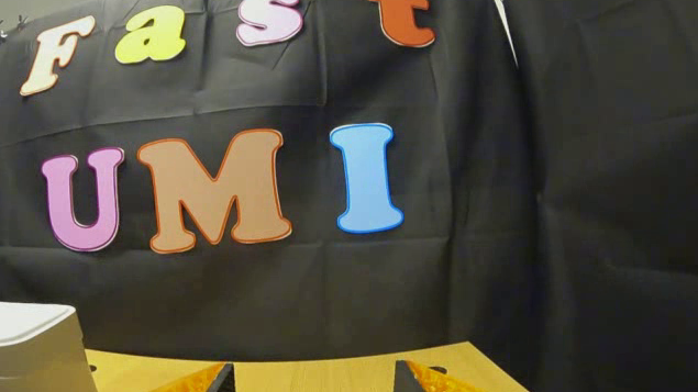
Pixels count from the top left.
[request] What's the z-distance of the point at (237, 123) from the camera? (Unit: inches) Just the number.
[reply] 33.6
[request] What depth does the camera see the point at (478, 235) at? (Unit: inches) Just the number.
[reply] 34.5
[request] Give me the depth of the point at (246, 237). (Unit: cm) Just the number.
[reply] 82.4
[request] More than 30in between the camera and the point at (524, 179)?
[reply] yes
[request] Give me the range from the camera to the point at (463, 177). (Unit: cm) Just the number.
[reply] 89.1
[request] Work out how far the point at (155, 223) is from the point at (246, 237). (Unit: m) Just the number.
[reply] 0.241
